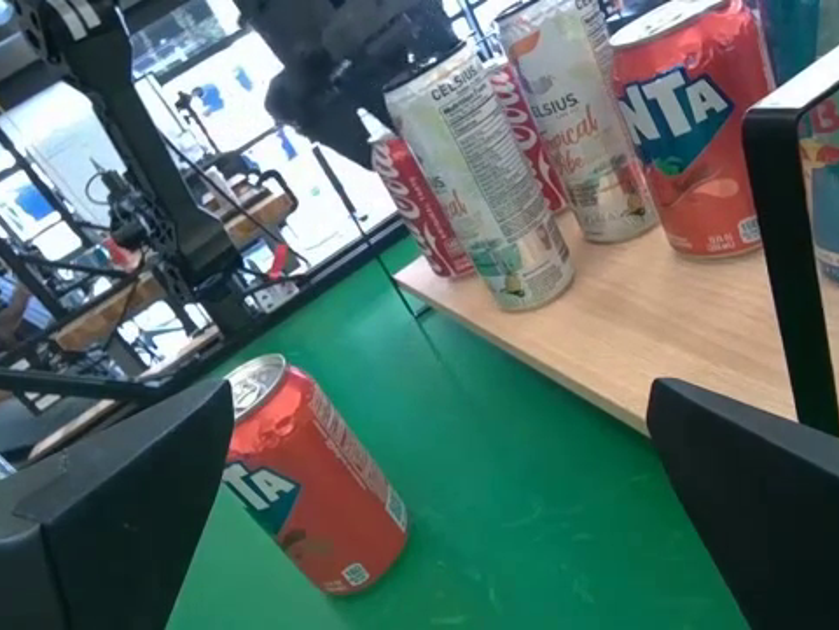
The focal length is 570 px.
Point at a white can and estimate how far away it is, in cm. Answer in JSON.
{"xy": [441, 98], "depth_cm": 29.1}
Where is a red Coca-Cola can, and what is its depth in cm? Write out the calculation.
Pixel: (394, 160)
Edges: (379, 137), (459, 275)
Size in pixels = √((459 - 379)² + (275 - 137)²) = 160 px
Actual size ≈ 11.8 cm
Depth = focal length × actual size / size in pixels = 570 × 11.8 / 160 = 42.0 cm
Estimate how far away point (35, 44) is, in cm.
50.8
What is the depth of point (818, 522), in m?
0.073
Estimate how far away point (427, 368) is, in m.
0.448
